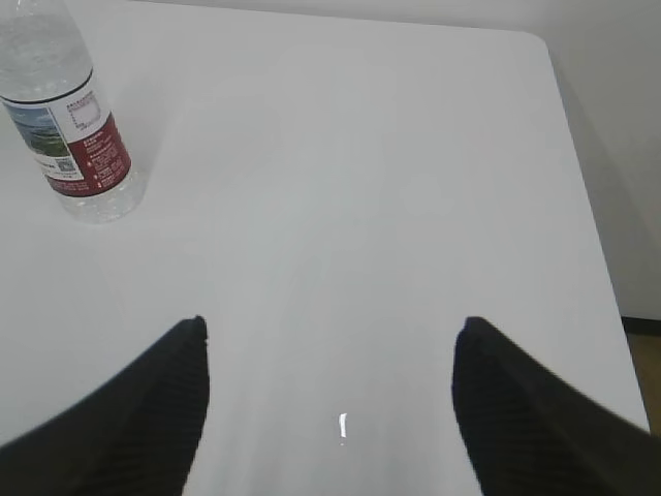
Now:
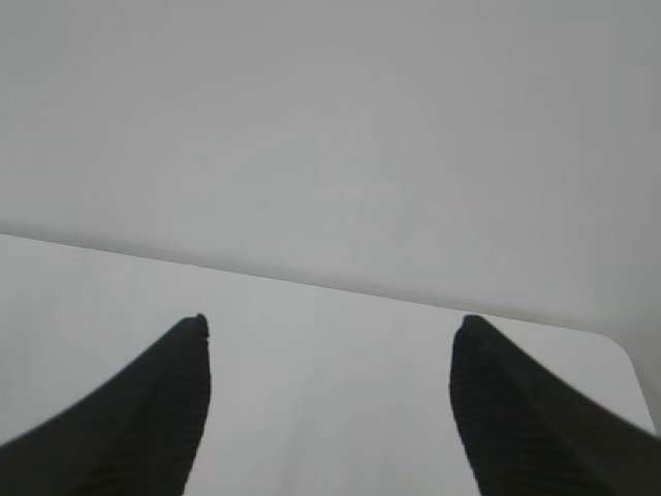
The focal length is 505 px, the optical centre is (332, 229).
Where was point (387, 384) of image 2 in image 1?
[348, 68]
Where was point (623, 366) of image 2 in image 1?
[538, 49]
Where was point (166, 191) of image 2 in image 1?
out of view
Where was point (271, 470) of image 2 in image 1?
[260, 116]
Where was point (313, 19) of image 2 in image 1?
out of view
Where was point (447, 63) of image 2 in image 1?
out of view
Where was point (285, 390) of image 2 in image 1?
[267, 74]
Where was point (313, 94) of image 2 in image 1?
out of view
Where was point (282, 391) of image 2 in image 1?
[264, 74]
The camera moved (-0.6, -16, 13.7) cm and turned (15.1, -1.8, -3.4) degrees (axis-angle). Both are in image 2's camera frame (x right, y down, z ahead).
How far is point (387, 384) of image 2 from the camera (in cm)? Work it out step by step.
Same point in image 1: (348, 68)
Lens distortion: small
With the camera's turn undone = (348, 68) rotated by (-15.1, 1.8, 3.4) degrees = (368, 208)
Disparity in y = 208 - 384 = -176 px
Pixels from centre = 208 - 229 = -21 px
Depth = (focal length * move down - pixels from centre * move ahead) / disparity = (505 * (-16) - (-21) * 13.7) / (-176) = (-8080 - (-287.7)) / (-176) = -7792.3 / (-176) = 44.3 cm
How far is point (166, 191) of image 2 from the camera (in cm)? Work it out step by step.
Same point in image 1: out of view, so can't triangulate
Depth: about 51.3 cm
